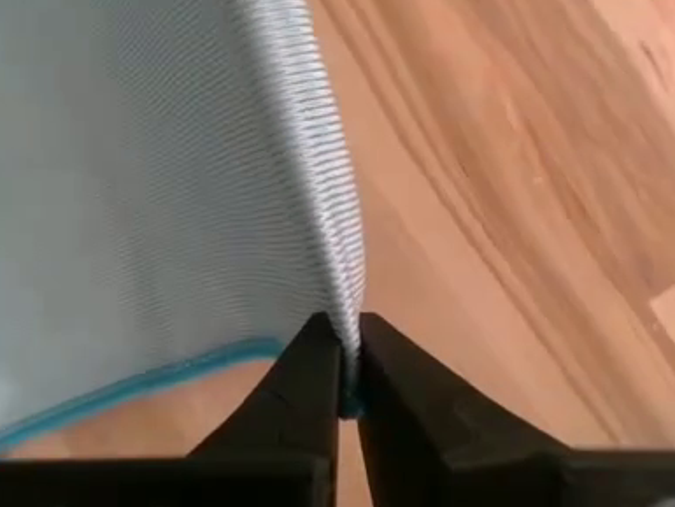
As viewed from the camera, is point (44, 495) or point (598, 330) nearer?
point (44, 495)

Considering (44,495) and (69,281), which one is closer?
(44,495)

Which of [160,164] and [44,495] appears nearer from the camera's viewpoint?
[44,495]

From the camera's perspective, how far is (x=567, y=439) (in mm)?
179

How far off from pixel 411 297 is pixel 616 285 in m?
0.06

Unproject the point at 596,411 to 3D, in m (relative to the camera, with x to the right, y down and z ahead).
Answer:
(0.078, 0.048, 0.178)

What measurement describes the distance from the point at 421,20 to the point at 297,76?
0.171ft

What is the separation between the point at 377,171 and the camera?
0.16 m

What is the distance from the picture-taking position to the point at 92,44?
15.3 centimetres

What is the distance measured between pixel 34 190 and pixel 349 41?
100 millimetres

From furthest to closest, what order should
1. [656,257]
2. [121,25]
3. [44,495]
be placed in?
[656,257]
[121,25]
[44,495]

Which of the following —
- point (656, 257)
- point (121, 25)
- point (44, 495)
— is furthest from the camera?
point (656, 257)

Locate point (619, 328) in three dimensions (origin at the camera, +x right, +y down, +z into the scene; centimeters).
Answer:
(8.3, 2.2, 17.5)

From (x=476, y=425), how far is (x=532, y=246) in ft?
0.38

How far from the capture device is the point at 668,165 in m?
0.17

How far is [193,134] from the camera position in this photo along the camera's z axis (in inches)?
6.01

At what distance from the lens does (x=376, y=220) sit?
0.545 ft

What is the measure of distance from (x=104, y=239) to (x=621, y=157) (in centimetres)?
15.2

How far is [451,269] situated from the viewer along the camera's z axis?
16.9 cm

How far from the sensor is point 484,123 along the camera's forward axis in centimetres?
16.5

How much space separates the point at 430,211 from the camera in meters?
0.17

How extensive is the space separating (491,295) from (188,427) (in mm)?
99

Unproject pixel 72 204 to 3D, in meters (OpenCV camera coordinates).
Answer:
(-0.077, -0.014, 0.160)
